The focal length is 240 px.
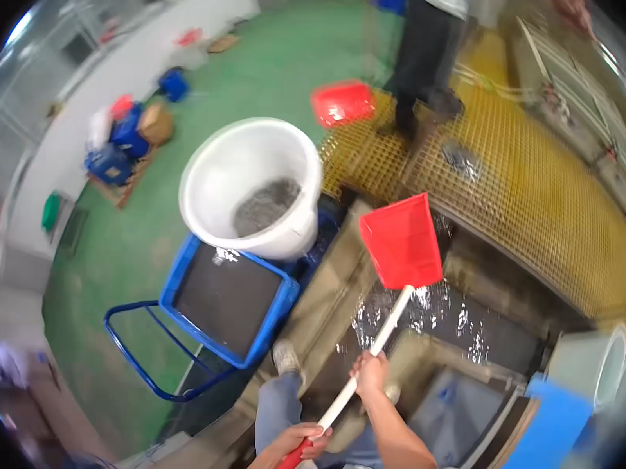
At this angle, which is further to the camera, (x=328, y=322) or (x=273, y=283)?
(x=273, y=283)

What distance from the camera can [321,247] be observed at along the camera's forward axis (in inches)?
55.49

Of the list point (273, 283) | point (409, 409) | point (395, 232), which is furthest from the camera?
point (273, 283)

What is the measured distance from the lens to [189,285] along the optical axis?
44.37 inches

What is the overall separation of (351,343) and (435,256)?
98.8 centimetres

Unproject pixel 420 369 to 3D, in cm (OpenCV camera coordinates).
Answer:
(59.6, 75.8, 109.0)

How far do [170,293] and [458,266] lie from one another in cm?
170.9

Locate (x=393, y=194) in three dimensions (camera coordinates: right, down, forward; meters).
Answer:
(0.436, -0.217, 1.237)

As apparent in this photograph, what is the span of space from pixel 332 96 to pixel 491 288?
5.261 feet

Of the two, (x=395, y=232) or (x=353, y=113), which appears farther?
(x=353, y=113)

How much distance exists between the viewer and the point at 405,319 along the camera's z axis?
130.9 cm

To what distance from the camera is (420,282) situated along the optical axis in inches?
28.60

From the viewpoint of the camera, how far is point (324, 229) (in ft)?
4.826

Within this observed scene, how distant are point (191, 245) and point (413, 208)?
1.064 metres

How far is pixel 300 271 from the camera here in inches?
54.18

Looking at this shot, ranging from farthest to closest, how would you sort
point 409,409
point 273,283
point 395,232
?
point 273,283
point 409,409
point 395,232

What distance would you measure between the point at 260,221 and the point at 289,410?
2.979 ft

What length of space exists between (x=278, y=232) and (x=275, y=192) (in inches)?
22.03

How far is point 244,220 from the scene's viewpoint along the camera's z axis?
1201 millimetres

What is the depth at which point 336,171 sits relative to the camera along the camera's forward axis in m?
1.562

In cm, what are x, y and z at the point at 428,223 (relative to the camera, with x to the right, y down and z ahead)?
(35.0, -3.3, 67.0)

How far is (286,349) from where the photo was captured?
106.8cm

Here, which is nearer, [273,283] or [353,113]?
[353,113]
